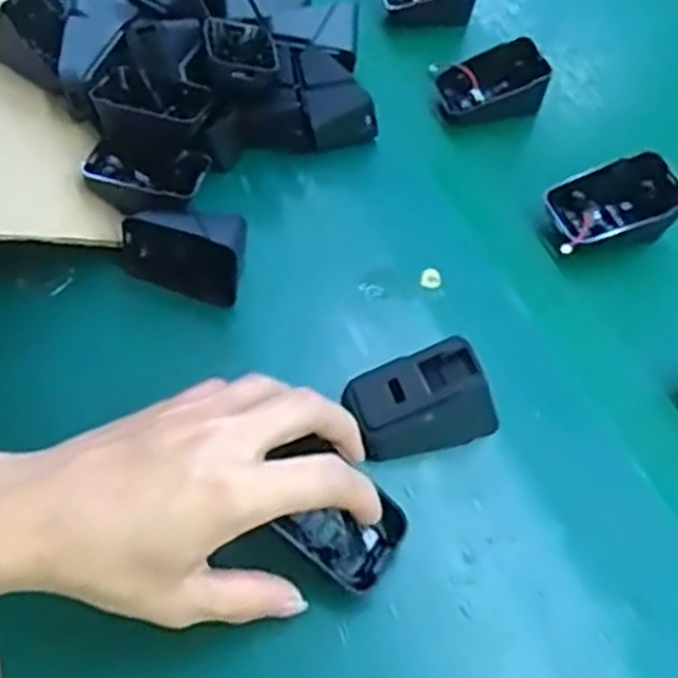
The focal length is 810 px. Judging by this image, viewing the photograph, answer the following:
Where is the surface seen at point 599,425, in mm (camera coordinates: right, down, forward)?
(126, 38, 443)

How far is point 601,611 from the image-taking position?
38.1 cm

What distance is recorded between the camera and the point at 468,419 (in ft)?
1.327

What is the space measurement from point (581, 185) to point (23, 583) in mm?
364

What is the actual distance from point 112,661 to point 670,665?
0.225 meters

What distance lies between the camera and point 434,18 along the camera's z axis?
59.3 cm

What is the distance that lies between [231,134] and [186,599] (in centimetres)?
27.9

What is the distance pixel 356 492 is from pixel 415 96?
0.318m

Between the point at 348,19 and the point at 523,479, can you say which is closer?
the point at 523,479

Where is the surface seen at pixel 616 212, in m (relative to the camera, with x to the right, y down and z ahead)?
(0.156, -0.077, 0.489)

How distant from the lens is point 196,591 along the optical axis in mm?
321

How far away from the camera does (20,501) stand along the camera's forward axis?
29.6 cm

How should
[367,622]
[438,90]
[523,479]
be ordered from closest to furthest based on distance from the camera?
[367,622] < [523,479] < [438,90]

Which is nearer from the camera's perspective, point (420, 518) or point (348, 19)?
point (420, 518)

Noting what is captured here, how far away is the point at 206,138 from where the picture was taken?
0.463 m

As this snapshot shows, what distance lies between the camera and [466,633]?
0.371 m

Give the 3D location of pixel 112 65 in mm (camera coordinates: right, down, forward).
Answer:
(-139, -168, 464)

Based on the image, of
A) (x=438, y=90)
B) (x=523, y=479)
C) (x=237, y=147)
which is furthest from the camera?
(x=438, y=90)

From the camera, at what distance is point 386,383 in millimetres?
403

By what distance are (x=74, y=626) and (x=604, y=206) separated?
35.7cm

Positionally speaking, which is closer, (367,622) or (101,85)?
(367,622)

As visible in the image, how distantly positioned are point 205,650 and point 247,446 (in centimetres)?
9.6

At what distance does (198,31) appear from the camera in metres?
0.483
